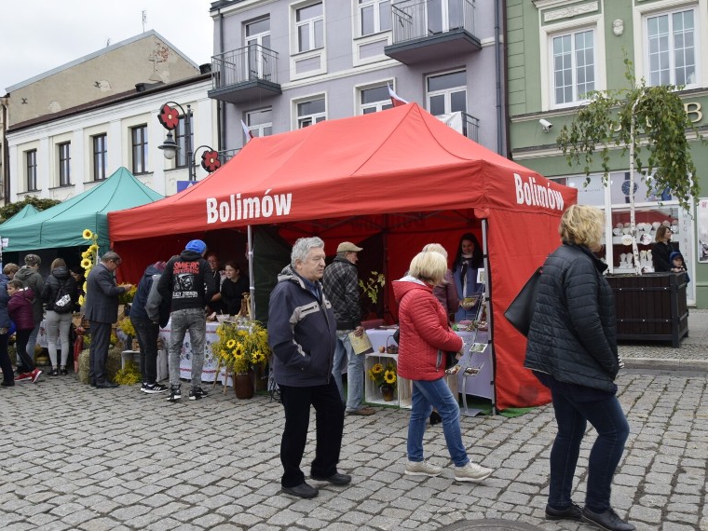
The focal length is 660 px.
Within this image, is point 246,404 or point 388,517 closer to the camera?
point 388,517

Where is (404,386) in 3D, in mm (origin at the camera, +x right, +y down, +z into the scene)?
(513, 1218, 6626)

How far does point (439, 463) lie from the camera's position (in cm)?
486

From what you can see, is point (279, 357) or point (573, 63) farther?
point (573, 63)

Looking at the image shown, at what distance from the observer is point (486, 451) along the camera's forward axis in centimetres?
511

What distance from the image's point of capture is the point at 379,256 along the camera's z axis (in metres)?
9.82

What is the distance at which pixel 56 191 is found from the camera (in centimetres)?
2655

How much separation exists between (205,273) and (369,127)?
8.90 feet

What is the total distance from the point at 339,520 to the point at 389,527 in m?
0.32

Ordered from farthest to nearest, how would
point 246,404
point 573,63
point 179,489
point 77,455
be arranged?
point 573,63
point 246,404
point 77,455
point 179,489

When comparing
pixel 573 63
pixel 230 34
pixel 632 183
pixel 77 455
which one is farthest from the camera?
pixel 230 34

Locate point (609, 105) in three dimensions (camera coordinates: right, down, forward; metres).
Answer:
(4.06, -2.53, 10.35)

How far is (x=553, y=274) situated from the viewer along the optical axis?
11.6ft

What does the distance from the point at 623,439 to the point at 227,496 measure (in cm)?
251

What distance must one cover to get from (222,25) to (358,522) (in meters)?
20.4

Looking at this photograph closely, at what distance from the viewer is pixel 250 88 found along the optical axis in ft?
64.1

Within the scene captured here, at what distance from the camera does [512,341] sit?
6340 mm

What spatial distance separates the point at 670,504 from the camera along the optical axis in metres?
3.92

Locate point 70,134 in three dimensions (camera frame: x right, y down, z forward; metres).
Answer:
(-11.17, -5.16, 26.05)

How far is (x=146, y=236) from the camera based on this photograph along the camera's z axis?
29.7 ft

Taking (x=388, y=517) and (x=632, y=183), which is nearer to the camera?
(x=388, y=517)

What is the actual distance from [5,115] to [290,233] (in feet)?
84.6

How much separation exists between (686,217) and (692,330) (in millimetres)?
3761
